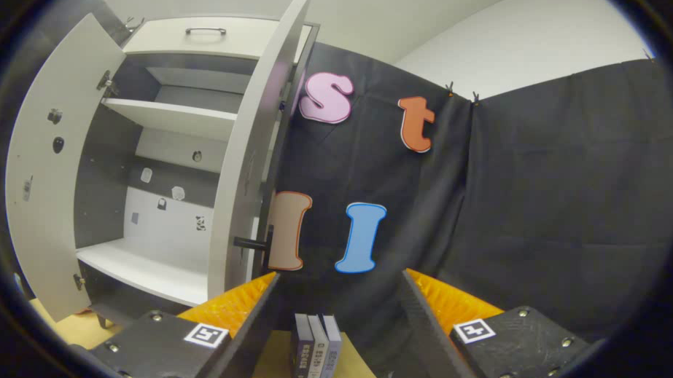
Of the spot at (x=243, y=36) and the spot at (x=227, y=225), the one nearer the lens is the spot at (x=227, y=225).
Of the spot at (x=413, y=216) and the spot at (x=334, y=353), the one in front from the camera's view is the spot at (x=334, y=353).
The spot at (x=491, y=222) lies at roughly 0.727 meters from the camera.
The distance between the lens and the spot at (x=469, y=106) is 0.903 meters.
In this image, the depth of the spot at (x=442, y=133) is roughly 0.886 meters.
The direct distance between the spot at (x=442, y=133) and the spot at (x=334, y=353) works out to 1.002 meters.
